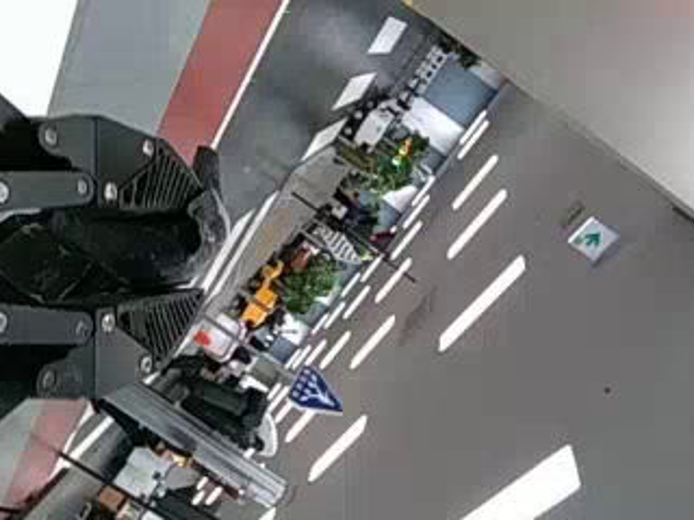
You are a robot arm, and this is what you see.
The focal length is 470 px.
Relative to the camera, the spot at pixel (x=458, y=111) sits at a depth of 13.31 meters.
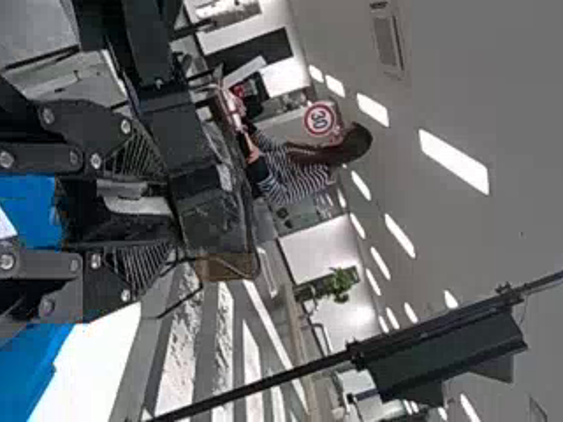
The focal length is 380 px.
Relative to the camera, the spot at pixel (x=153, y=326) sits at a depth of 2.45 meters.
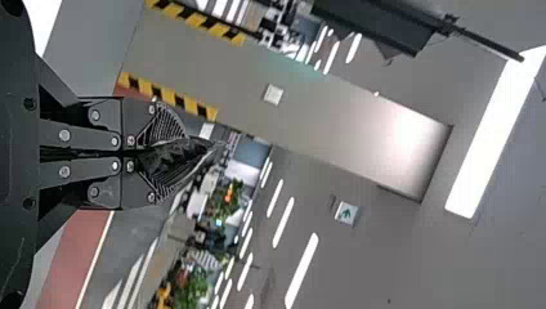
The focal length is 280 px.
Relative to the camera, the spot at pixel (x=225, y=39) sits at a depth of 2.18 meters.
